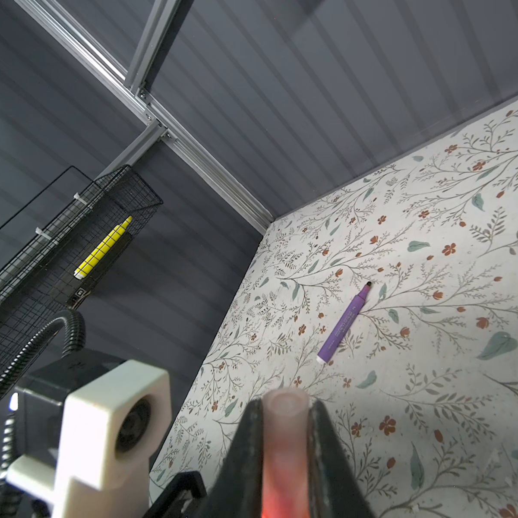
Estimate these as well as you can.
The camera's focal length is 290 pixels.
What is the lateral distance, with direction, from the gripper tips to the uncapped purple pen seen at (345, 323)?
Right by 8.2 cm.
Along the approach axis only, how far from the fingertips to the uncapped purple pen seen at (345, 323)?
24.4 cm.
